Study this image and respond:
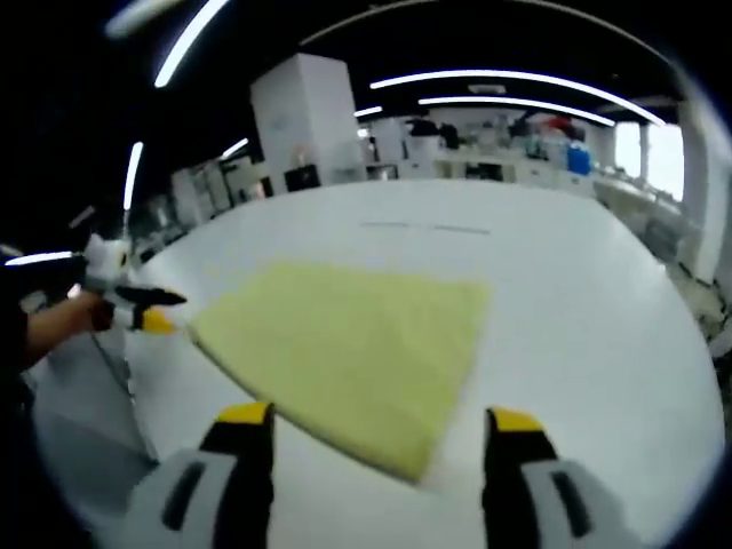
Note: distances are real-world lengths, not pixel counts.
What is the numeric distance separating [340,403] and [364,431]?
34 millimetres

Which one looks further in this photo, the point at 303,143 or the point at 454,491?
the point at 303,143

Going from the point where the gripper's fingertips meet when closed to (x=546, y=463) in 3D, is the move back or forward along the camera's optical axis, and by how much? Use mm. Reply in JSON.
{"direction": "back", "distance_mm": 77}

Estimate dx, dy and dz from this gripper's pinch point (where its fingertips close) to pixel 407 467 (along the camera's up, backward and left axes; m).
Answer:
(-0.059, -0.005, -0.011)

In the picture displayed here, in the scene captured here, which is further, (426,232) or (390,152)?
(390,152)

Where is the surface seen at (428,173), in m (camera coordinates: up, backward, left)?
(1.235, -2.125, -0.536)

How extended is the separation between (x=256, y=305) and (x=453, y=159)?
243.8cm

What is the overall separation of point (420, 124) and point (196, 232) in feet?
12.899

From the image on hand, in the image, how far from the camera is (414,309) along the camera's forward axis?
266mm

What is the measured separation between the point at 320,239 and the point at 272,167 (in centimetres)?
305.1

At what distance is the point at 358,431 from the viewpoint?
0.161 m

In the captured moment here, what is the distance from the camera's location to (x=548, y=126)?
338.0 cm

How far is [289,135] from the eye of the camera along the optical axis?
2.371 m

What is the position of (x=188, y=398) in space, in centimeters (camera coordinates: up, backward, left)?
(-11.7, -19.8, 21.5)

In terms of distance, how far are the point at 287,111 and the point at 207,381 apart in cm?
321.1

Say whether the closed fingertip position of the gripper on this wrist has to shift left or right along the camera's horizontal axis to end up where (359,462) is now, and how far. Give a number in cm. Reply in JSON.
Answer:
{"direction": "left", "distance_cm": 2.2}

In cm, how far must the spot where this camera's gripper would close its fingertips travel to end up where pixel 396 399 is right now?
5.9

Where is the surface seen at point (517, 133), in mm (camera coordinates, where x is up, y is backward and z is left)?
(3831, -3893, -3332)

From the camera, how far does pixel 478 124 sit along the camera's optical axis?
4.378 m

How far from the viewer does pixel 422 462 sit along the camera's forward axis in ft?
0.438

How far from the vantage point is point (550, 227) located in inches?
16.20

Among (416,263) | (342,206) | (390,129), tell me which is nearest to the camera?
(416,263)

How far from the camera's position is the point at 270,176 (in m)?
2.853

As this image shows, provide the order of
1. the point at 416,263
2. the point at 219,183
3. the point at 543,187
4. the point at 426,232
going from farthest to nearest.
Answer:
the point at 219,183
the point at 543,187
the point at 426,232
the point at 416,263

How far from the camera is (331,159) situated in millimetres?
2611

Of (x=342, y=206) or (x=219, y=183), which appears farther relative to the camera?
(x=219, y=183)

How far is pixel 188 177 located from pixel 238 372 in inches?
253.10
